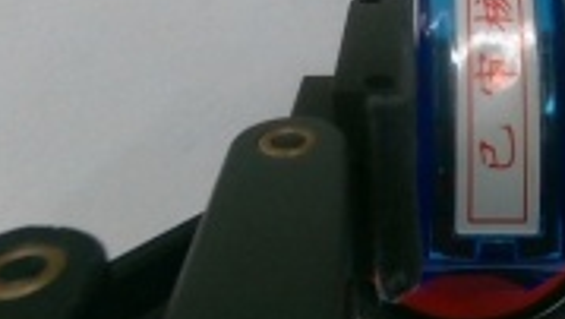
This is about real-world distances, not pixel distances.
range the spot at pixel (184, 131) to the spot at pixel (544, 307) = 8.6 cm
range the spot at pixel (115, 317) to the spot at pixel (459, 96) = 4.3 cm
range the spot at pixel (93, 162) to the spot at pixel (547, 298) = 10.0 cm
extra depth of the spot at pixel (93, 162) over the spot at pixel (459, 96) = 8.2 cm
